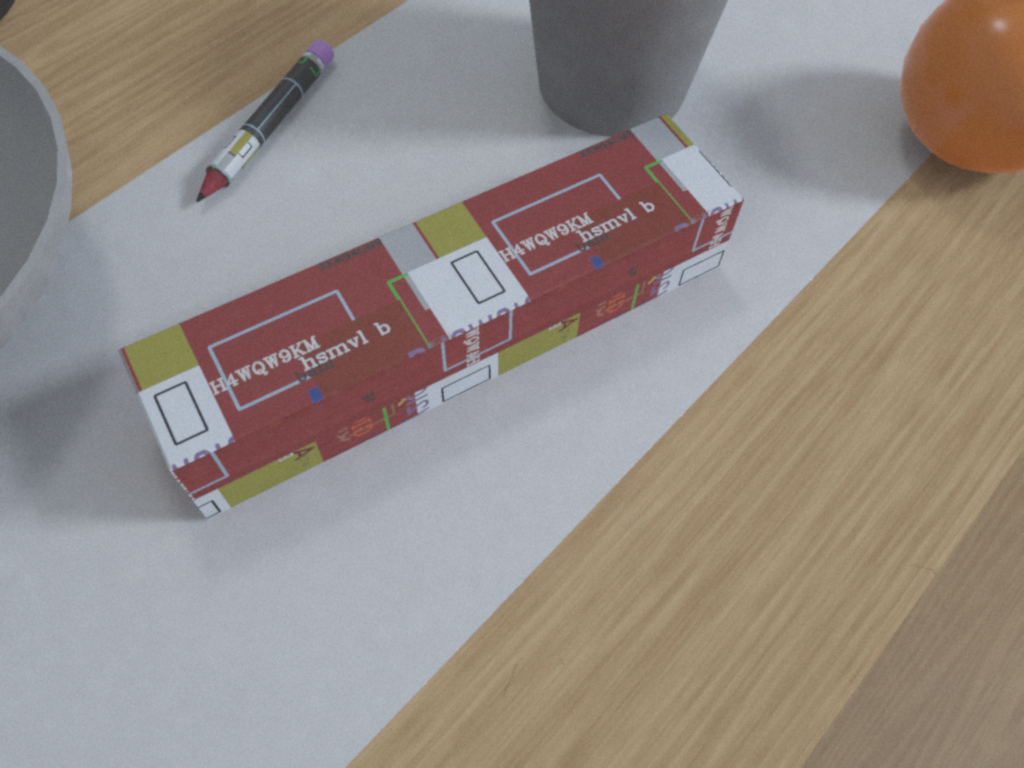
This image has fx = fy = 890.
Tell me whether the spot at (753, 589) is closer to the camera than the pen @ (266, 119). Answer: yep
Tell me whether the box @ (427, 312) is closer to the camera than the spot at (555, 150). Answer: yep
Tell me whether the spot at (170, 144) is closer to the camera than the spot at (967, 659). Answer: yep
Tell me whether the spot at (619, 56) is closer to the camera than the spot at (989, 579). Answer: yep
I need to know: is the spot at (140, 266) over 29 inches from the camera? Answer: nope
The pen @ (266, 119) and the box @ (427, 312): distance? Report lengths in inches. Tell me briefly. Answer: About 5.3 inches.
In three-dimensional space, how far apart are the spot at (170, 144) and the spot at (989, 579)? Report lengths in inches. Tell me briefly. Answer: ~48.8 inches
